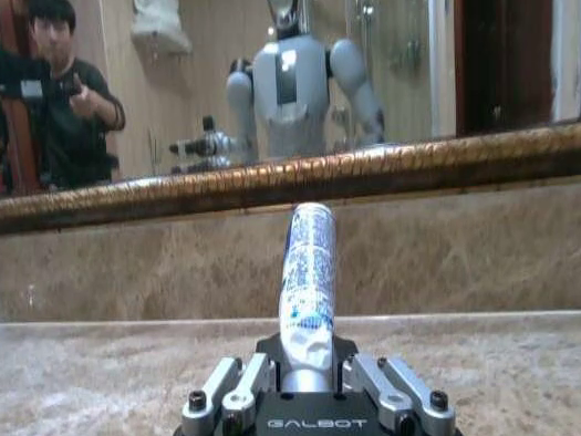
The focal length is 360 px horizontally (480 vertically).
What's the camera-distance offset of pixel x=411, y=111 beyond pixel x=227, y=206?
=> 2164 mm
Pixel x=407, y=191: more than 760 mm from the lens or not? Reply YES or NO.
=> NO
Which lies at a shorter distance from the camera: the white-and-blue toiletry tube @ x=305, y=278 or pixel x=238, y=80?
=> the white-and-blue toiletry tube @ x=305, y=278
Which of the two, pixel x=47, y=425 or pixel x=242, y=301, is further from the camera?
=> pixel x=242, y=301
